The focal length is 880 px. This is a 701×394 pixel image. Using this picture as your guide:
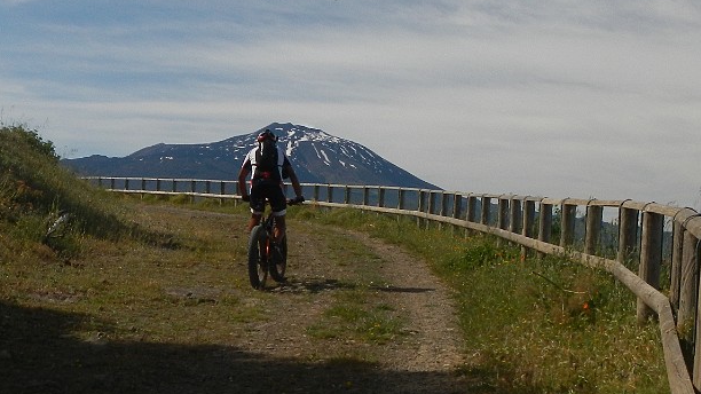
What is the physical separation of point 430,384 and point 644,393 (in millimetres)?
2173

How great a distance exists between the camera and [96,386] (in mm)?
6281

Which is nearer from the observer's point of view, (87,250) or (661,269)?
(661,269)

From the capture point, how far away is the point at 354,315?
380 inches

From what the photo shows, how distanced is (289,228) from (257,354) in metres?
16.1

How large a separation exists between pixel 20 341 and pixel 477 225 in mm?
12469

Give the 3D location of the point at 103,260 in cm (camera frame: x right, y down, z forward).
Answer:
(-378, 97, 1341)

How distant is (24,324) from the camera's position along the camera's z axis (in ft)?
27.0

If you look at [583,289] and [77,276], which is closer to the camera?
[583,289]

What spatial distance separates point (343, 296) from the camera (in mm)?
11232

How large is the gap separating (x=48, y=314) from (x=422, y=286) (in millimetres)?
5647

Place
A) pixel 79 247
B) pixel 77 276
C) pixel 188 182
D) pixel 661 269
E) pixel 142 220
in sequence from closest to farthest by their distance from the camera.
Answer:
1. pixel 661 269
2. pixel 77 276
3. pixel 79 247
4. pixel 142 220
5. pixel 188 182

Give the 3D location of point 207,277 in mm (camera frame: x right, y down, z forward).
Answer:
(-2025, 1148, 12464)

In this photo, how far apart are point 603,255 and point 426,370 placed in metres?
3.42

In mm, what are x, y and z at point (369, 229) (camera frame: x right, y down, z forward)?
(518, 909, 24446)

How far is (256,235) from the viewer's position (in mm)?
11497

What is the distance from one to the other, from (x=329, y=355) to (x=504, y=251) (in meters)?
6.96

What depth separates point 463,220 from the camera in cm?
2030

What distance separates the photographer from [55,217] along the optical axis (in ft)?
49.9

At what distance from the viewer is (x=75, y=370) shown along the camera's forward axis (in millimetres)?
6666

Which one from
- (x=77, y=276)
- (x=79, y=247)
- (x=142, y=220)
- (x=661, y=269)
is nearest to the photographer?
(x=661, y=269)

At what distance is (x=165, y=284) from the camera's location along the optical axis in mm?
11398
